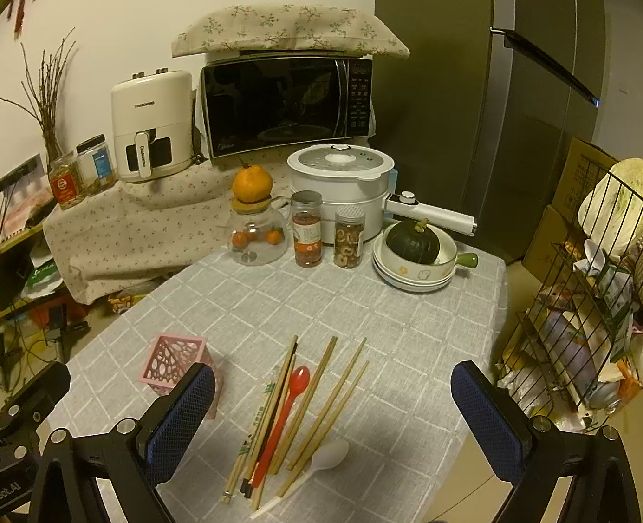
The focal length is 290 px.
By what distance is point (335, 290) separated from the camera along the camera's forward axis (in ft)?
1.740

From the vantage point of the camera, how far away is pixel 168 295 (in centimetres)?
51.9

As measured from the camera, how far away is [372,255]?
0.617m

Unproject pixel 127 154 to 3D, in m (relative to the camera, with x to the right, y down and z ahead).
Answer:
(-0.509, -0.290, 0.586)

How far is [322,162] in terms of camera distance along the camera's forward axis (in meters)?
0.595

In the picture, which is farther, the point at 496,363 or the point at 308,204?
the point at 496,363

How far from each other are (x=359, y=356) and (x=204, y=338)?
23.0cm

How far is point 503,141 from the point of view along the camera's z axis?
1.840ft

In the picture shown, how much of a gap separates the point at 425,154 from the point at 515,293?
0.597 meters

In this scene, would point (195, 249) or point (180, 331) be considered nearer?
point (180, 331)

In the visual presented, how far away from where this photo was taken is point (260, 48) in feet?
1.678

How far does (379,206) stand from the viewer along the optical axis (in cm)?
59.9

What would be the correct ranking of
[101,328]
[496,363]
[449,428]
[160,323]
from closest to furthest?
[449,428] < [160,323] < [496,363] < [101,328]

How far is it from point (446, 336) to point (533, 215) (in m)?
0.756

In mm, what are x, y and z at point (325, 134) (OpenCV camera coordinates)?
(7, -348, 729)

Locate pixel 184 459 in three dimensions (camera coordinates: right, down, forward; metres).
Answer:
(-0.186, 0.254, 0.277)

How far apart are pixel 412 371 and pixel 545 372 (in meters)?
0.317

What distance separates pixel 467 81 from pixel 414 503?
0.877m

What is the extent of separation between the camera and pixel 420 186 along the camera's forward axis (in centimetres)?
88.2

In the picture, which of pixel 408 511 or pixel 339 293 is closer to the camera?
pixel 408 511

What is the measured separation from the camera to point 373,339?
44.1cm

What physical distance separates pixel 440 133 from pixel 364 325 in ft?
2.022

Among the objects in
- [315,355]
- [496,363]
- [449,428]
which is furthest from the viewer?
[496,363]
